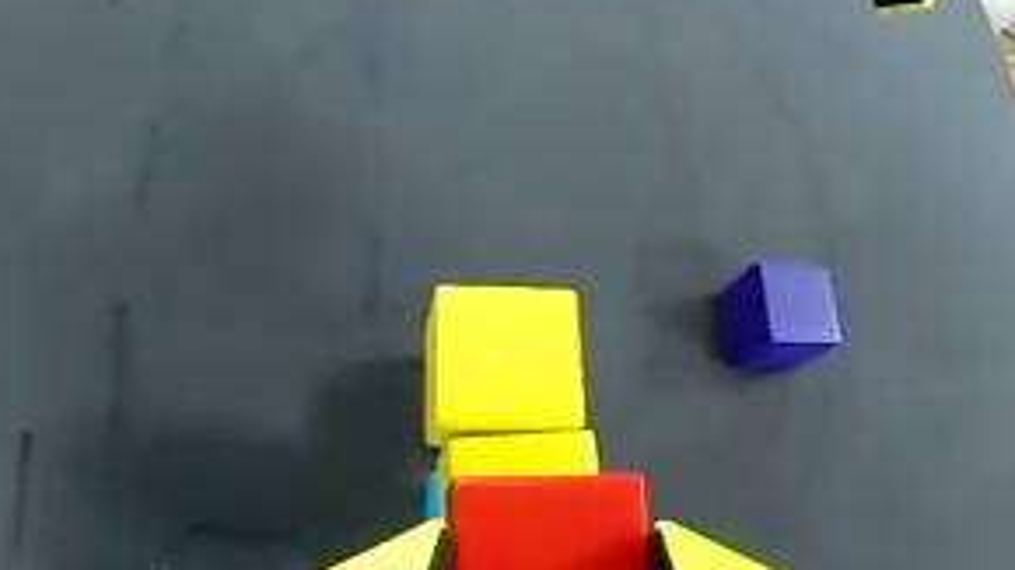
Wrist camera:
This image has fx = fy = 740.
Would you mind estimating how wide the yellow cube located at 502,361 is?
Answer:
3.3 centimeters.
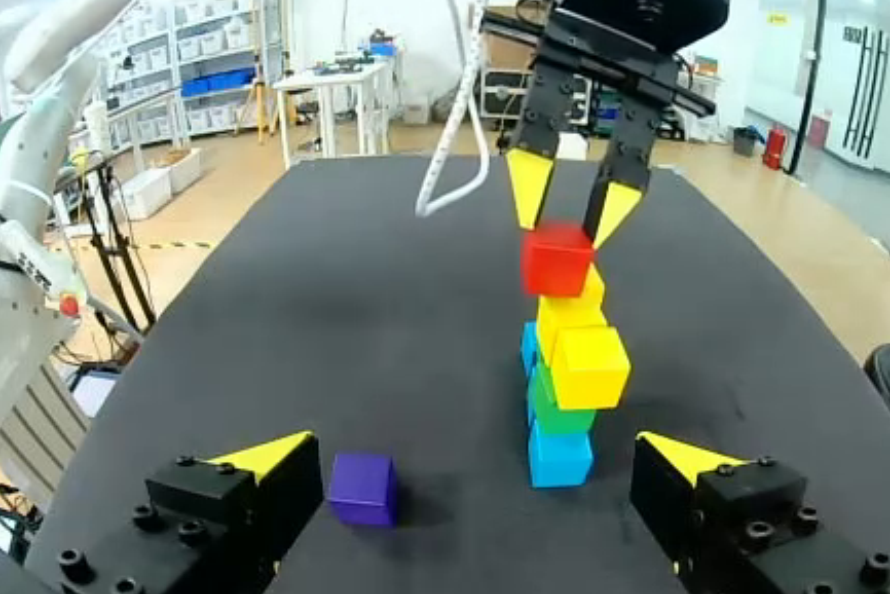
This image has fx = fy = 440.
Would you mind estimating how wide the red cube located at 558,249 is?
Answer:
3.4 centimeters.
